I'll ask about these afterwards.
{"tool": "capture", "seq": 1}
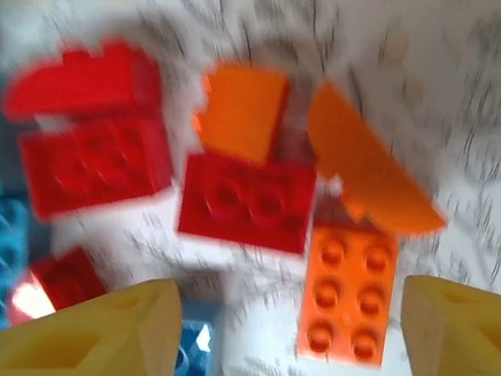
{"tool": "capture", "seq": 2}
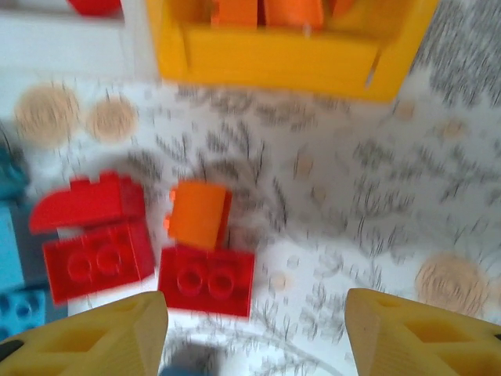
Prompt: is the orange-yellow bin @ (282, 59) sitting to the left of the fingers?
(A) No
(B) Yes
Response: A

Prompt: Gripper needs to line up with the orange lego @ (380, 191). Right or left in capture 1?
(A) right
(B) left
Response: A

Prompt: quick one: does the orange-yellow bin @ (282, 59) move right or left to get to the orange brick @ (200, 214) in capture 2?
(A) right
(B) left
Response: B

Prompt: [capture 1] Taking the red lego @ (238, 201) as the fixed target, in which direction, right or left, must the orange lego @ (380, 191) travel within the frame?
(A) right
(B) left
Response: B

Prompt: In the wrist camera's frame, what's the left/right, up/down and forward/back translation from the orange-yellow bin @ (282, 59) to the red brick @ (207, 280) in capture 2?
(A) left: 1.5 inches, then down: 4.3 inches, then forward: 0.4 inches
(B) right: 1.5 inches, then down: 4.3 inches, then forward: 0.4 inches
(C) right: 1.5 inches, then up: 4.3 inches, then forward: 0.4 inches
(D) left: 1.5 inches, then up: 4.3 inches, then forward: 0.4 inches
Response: A

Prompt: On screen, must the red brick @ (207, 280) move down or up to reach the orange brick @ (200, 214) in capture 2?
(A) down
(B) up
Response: B

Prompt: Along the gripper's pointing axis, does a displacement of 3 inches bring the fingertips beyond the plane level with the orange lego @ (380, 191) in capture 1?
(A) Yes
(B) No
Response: A

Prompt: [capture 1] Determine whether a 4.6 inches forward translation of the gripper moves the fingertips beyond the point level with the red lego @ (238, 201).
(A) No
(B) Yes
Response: B

